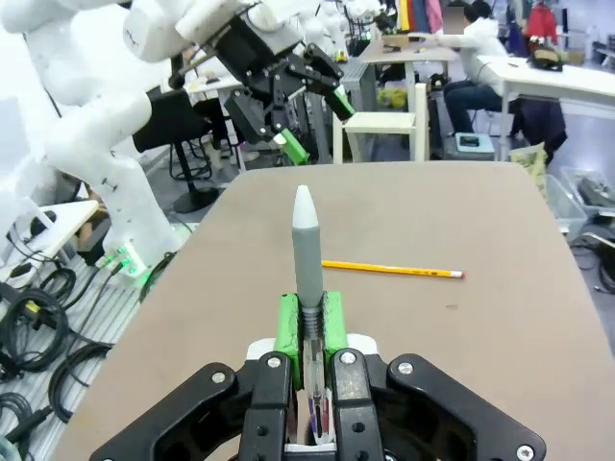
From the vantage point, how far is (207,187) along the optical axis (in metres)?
2.598

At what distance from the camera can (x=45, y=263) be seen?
2.454 feet

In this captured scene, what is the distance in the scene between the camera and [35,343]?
57.6cm

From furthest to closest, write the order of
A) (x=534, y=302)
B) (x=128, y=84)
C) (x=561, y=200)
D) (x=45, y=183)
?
1. (x=561, y=200)
2. (x=45, y=183)
3. (x=128, y=84)
4. (x=534, y=302)

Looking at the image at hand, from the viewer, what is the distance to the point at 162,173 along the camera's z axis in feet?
9.953

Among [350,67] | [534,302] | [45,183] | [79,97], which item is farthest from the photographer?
[350,67]

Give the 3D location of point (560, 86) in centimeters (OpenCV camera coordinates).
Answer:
(113.3, -68.5, 116.4)

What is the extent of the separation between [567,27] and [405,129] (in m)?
5.717

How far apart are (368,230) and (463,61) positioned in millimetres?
2238

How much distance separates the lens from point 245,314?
40.6 cm

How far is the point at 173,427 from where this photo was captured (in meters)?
0.078

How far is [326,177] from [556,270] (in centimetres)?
43.5

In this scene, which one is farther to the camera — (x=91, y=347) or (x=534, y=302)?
(x=91, y=347)

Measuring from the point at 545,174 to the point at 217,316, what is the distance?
213.7 centimetres

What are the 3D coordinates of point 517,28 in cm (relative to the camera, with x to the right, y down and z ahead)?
(281.5, -284.4, 346.9)

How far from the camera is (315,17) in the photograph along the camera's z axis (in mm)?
1926

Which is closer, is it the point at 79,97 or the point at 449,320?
the point at 449,320

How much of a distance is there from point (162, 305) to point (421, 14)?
380.8 centimetres

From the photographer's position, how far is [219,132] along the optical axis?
2.440 metres

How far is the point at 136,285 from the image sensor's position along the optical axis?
2.256 feet

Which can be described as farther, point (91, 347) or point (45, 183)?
point (45, 183)

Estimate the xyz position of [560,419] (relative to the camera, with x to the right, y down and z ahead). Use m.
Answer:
(0.229, 0.163, 0.225)

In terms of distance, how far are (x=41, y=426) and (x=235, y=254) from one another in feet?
1.625
